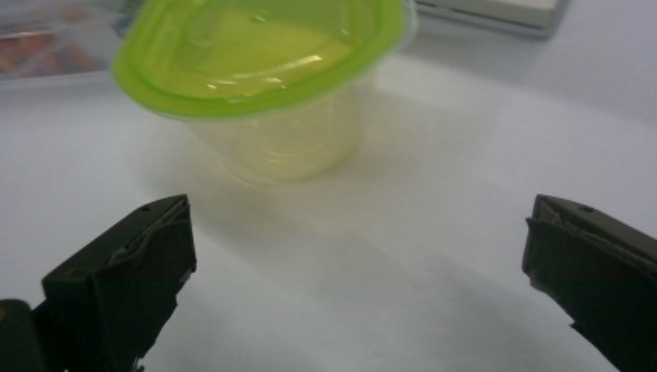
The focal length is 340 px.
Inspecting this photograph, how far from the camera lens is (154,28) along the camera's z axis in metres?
0.131

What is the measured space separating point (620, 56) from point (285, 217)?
180 mm

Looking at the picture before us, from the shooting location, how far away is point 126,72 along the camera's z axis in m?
0.119

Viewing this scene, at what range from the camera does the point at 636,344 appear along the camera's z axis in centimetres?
6.2

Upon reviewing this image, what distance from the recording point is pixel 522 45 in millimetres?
178

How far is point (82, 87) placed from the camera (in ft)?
0.730

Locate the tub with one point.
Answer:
[265, 86]

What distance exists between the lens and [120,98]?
0.692 feet

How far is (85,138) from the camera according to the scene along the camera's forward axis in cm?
19.6

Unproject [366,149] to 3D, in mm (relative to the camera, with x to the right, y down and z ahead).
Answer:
(18, -17, 160)

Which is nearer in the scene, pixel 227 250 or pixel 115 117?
pixel 227 250

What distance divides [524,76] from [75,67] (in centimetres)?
26.6

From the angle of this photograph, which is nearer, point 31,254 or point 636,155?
point 636,155

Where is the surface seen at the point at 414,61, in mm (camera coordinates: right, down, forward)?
(48, -69, 186)

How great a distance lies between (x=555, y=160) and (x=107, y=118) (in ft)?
0.786

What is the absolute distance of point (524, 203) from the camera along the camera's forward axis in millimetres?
133

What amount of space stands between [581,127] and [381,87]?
0.305ft

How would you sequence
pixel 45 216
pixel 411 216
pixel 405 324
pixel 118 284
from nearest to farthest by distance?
1. pixel 118 284
2. pixel 405 324
3. pixel 411 216
4. pixel 45 216
